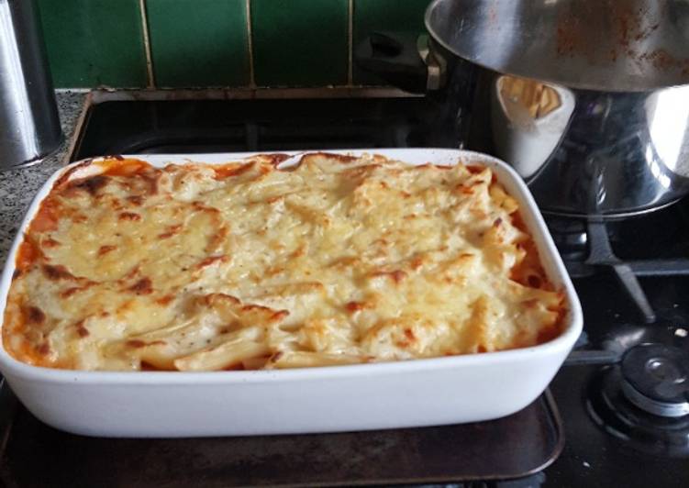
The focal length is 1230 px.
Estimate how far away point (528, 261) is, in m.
0.82
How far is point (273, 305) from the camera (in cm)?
78.0
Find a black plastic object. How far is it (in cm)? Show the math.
Pixel: (394, 60)
Edge pixels: (361, 41), (427, 78)
Span in the image = sqrt((427 - 361)^2 + (78 - 41)^2) = 76 px
Actual span ≈ 5.8 cm
Distance from the camera = focal length * actual span / span in the image = 1230 * 5.8 / 76 = 93.9 cm
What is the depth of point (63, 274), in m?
0.80
